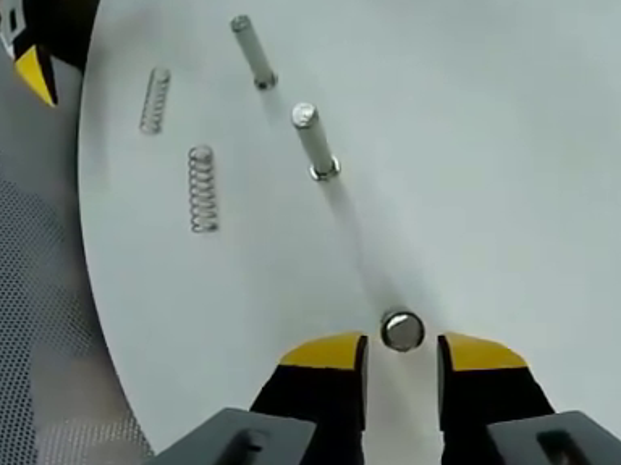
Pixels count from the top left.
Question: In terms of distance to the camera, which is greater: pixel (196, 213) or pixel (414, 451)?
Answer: pixel (196, 213)

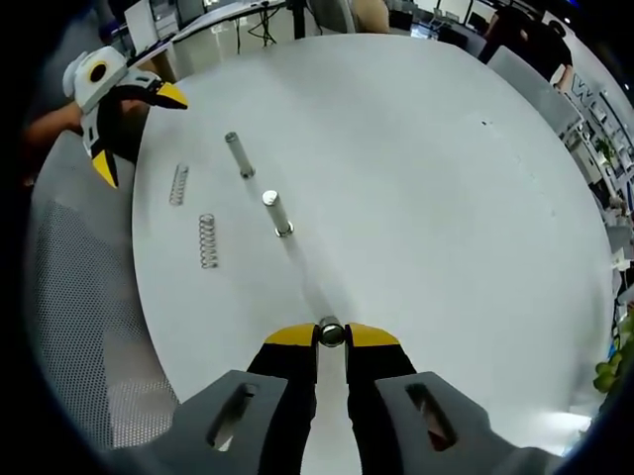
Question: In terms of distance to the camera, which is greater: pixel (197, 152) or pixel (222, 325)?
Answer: pixel (197, 152)

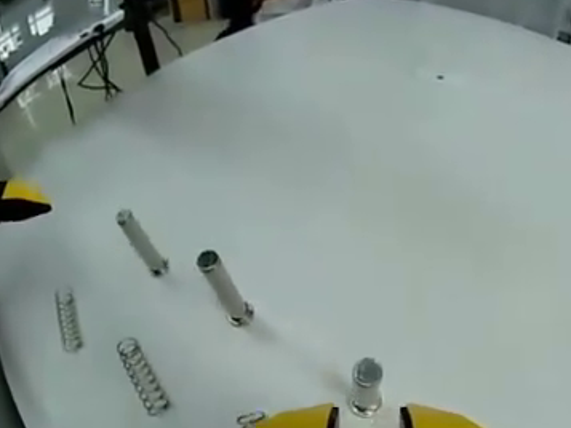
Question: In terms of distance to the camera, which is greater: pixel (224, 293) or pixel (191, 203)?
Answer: pixel (191, 203)

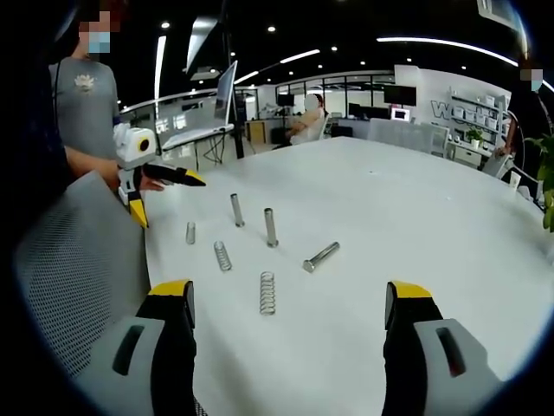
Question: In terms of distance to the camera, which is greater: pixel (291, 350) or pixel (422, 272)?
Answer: pixel (422, 272)

